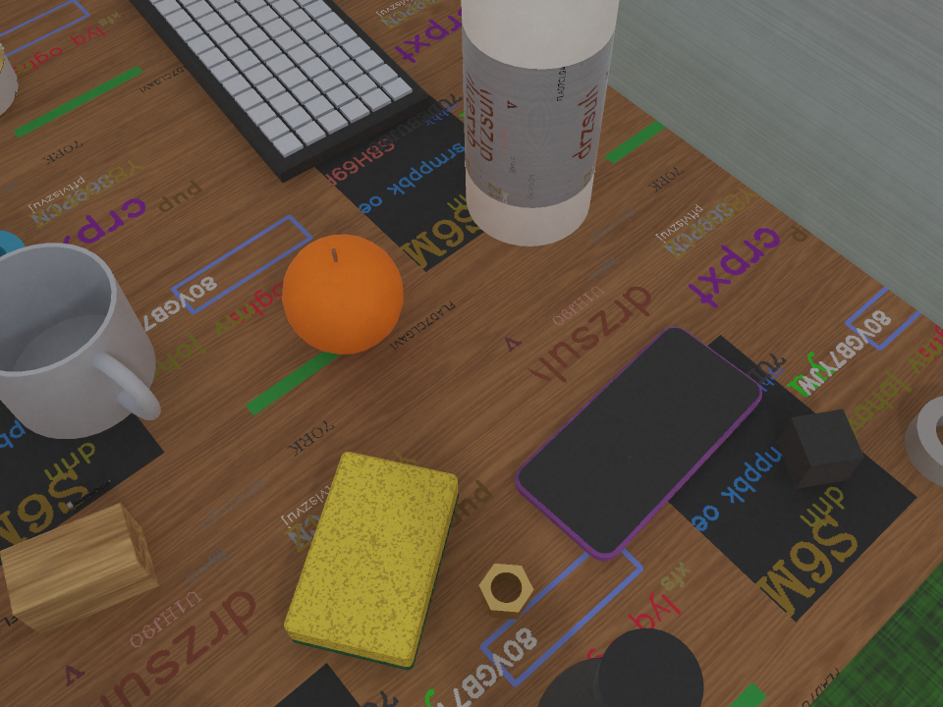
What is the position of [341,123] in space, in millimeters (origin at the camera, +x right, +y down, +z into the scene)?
(-95, -168, 686)

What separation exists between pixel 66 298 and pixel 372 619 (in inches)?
11.45

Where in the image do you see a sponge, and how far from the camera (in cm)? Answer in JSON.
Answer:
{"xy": [374, 561], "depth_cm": 50.1}

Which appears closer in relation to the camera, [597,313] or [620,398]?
[620,398]

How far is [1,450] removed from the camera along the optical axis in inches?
22.37

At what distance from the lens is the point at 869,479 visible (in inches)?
21.71

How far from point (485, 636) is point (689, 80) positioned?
0.58 m

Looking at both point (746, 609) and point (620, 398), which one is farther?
point (620, 398)

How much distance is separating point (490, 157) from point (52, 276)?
0.28m

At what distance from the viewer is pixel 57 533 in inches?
19.61

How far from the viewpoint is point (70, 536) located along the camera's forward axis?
19.57 inches

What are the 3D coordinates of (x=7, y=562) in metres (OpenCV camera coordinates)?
(-0.242, 0.109, 0.490)

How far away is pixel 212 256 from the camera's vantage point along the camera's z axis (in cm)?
64.4

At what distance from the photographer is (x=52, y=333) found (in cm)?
60.8

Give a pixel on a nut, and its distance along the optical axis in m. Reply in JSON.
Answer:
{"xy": [510, 575], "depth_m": 0.514}

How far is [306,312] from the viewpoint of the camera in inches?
21.79

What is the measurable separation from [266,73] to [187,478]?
328 millimetres

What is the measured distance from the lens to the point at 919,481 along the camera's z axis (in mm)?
550

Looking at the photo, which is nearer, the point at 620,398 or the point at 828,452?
the point at 828,452
